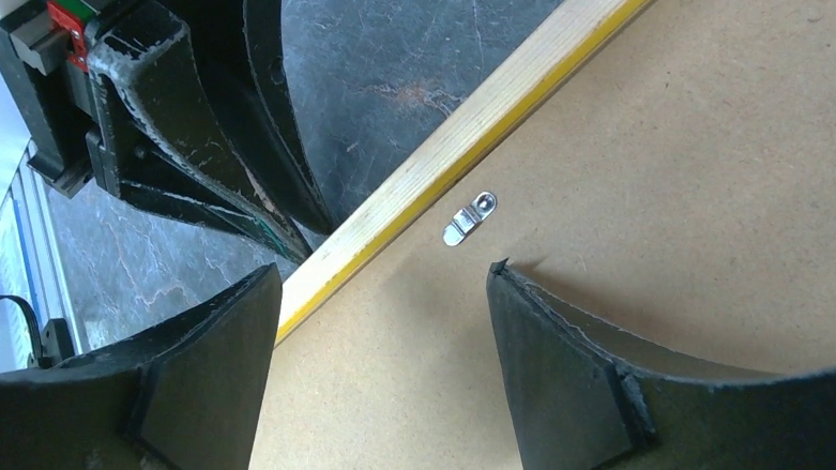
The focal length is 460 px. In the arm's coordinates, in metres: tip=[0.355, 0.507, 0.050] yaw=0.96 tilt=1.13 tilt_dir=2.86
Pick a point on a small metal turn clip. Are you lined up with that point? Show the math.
Small metal turn clip: at (470, 218)
Going straight down, the gripper lands at: (426, 276)
Gap right in the image ≈ 0.019 m
Gap up in the image ≈ 0.020 m
Image right, in the arm's axes = (cos(yaw), sin(yaw)) = (cos(0.96), sin(0.96)) = (0.574, 0.819)
Image up, in the arm's axes = (-sin(yaw), cos(yaw)) = (-0.819, 0.574)
Move = gap right · image right + gap up · image up = 0.019 · (0.574, 0.819) + 0.020 · (-0.819, 0.574) = (-0.005, 0.027) m
Target = tip + move = (0.355, 0.507) + (-0.005, 0.027) = (0.350, 0.534) m
Length of the move = √((-0.005)² + 0.027²) = 0.027 m
Lined up (within 0.02 m)? 0.027 ≥ 0.02, so no
